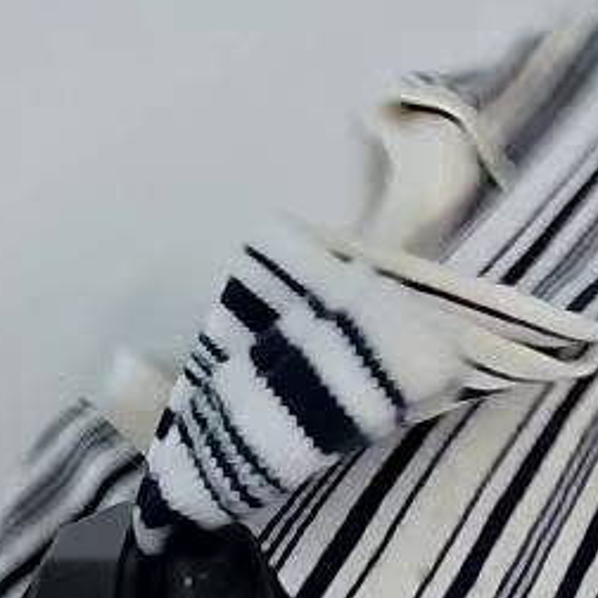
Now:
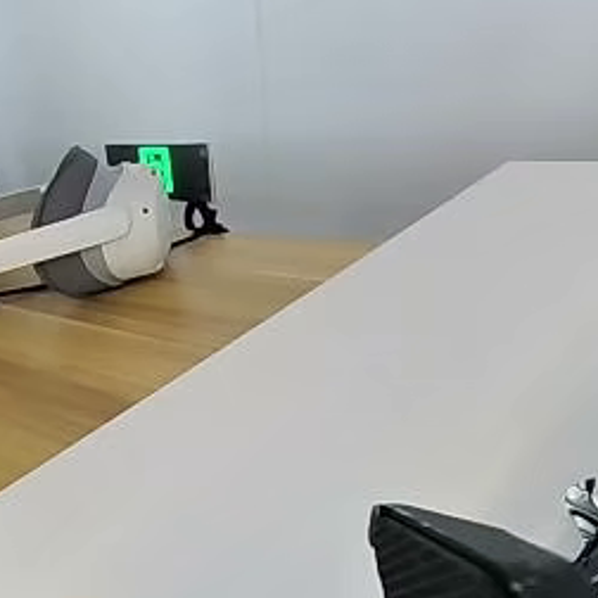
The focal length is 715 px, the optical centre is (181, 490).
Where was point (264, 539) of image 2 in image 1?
[102, 5]
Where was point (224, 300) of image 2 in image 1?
out of view
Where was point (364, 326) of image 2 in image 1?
out of view
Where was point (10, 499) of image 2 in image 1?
out of view
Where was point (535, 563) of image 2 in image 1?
on the gripper
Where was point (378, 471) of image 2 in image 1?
out of view
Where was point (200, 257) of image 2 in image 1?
out of view
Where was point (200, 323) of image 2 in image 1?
out of view
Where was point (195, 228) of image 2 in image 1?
out of view
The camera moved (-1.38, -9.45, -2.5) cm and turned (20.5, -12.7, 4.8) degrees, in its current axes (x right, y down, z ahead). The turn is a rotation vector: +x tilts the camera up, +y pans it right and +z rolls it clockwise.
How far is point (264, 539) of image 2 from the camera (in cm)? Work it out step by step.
Same point in image 1: (102, 5)
Lens distortion: small
With the camera's turn undone = (102, 5) rotated by (-20.5, 12.7, -4.8) degrees = (238, 319)
Disparity in y = 319 - 539 = -220 px
Pixels from centre = 319 - 490 = -171 px
Depth = (focal length * move down - pixels from centre * move ahead) / disparity = (715 * (-9.45) - (-171) * (-2.5)) / (-220) = (-6756.75 - 427.5) / (-220) = -7184.25 / (-220) = 32.7 cm
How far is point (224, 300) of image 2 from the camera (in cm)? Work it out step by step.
Same point in image 1: out of view, so can't triangulate
Depth ≈ 58.2 cm
